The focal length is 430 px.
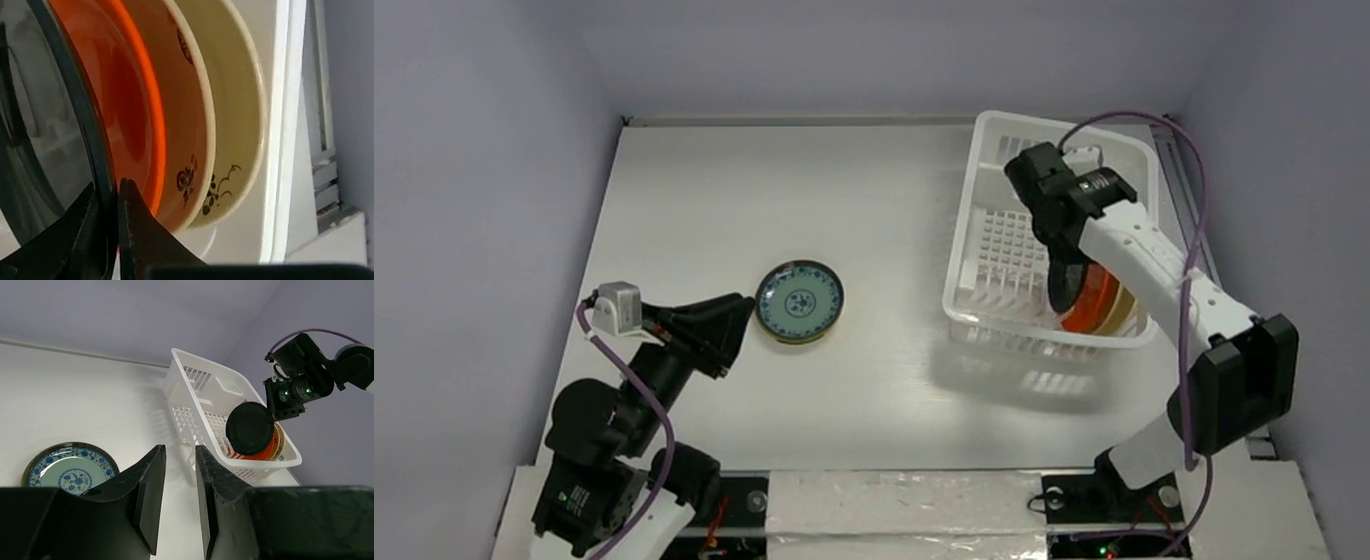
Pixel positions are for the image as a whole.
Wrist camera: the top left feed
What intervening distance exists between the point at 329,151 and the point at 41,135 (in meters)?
0.385

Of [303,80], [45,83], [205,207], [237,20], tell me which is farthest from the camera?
[303,80]

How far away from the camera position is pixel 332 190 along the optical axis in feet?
1.672

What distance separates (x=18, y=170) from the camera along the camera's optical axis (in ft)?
0.643

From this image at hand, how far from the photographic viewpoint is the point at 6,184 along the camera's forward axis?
205 millimetres

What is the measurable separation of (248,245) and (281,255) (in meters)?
0.018

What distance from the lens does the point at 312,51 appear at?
441 millimetres

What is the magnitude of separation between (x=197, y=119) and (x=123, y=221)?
0.284 feet

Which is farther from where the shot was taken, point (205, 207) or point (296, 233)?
point (296, 233)

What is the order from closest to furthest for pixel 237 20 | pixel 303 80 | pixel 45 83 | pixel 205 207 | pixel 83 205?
pixel 83 205
pixel 45 83
pixel 237 20
pixel 205 207
pixel 303 80

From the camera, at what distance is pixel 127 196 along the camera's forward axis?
4.81 inches

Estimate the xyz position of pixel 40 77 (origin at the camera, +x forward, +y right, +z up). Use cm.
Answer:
(16.1, -5.7, 2.5)

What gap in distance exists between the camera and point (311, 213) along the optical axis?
478mm

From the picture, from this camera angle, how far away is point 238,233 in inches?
9.56

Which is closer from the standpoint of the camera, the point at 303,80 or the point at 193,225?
the point at 193,225

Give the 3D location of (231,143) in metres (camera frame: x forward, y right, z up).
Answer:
(0.203, 0.020, -0.002)

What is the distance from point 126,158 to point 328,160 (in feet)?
1.163

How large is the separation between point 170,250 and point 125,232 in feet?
0.048

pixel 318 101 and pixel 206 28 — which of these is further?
pixel 318 101

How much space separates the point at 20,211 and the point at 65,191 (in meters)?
0.046

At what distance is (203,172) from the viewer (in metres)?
0.185

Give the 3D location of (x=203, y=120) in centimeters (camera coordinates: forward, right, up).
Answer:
(18.0, 0.6, 0.8)

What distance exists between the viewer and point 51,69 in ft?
0.493
